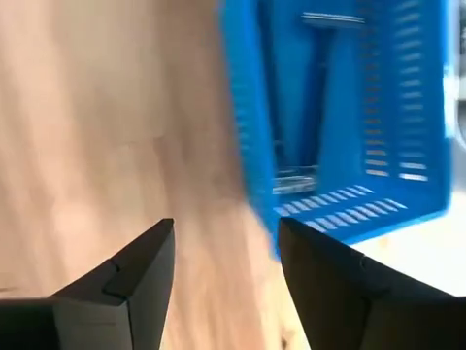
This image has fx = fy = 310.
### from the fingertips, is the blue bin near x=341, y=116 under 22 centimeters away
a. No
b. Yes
b

